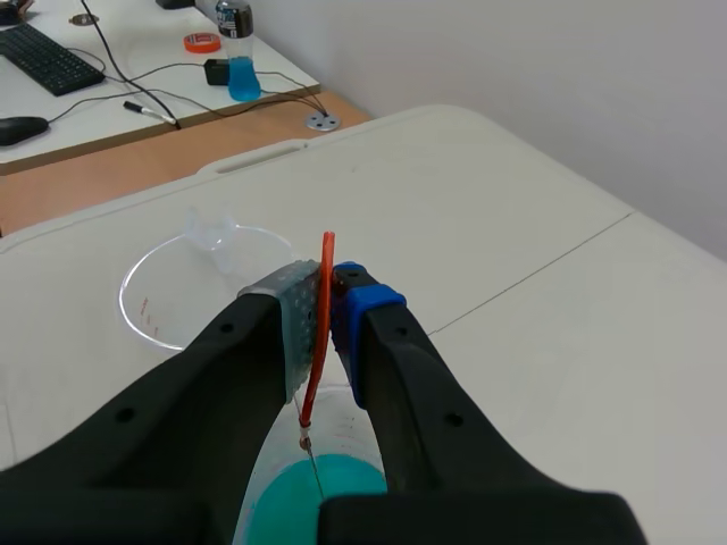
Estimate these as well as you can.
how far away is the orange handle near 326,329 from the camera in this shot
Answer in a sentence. The camera sees the orange handle near 326,329 at a depth of 123 millimetres.
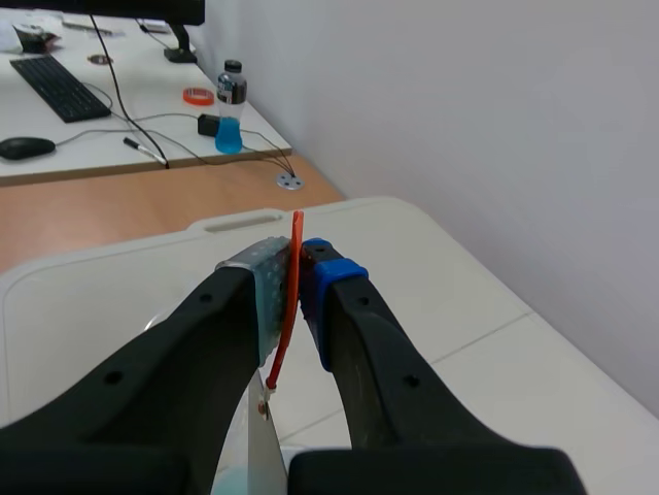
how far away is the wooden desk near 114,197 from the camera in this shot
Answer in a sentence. The camera sees the wooden desk near 114,197 at a depth of 834 millimetres.
